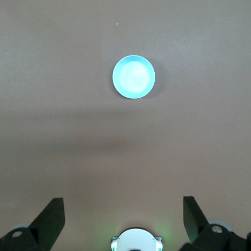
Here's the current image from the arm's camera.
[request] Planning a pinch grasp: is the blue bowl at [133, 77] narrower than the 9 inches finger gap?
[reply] Yes.
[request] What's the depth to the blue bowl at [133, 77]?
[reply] Estimated at 602 millimeters.
